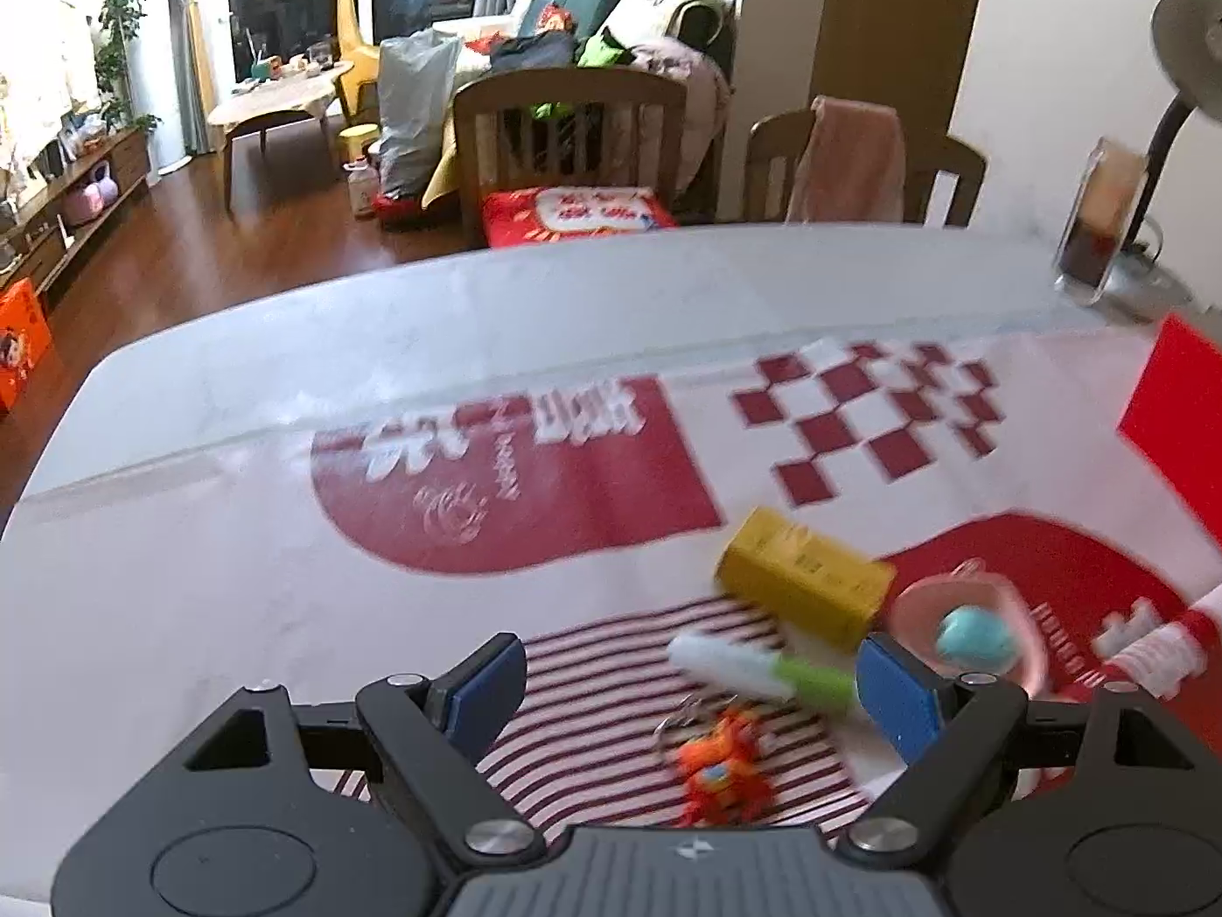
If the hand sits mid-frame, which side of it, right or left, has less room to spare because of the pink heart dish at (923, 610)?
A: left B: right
B
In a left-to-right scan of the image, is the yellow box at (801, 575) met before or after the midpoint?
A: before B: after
B
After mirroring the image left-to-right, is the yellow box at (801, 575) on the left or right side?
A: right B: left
B
